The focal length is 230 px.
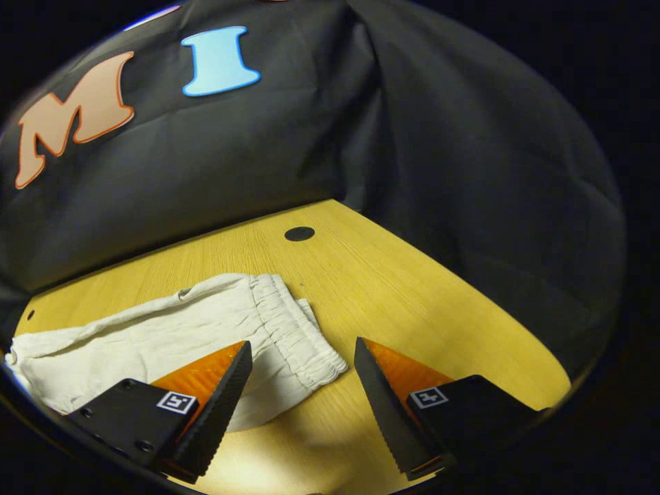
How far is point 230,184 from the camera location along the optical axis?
0.424 m

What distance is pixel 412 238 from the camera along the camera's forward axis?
621mm

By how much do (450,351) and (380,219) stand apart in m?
0.557

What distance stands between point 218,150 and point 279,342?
42.4 centimetres

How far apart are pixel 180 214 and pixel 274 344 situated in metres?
0.402

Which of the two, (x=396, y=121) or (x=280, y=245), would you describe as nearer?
(x=280, y=245)

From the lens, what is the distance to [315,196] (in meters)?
0.558

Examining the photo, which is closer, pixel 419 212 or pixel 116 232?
pixel 116 232

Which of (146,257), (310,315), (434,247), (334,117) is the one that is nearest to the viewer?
(310,315)

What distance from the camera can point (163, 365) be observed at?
5.62 inches

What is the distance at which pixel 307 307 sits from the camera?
21.9 cm

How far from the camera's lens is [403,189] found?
2.016 ft

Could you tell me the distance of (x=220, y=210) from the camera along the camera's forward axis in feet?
1.462

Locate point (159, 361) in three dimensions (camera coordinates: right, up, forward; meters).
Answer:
(-0.169, -0.134, 0.145)

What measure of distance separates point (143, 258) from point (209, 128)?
0.368 metres

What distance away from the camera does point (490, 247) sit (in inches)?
16.45

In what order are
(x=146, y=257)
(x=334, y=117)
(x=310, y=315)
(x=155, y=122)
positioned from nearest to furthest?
1. (x=310, y=315)
2. (x=155, y=122)
3. (x=146, y=257)
4. (x=334, y=117)

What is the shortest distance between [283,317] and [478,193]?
1.653 ft

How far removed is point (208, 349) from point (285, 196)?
42.9cm

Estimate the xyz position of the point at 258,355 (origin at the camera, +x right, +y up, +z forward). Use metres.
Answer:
(-0.057, -0.103, 0.156)

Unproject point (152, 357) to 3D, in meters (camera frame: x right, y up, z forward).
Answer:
(-0.183, -0.134, 0.148)

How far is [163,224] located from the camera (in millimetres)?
384

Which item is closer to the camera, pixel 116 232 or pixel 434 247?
pixel 116 232
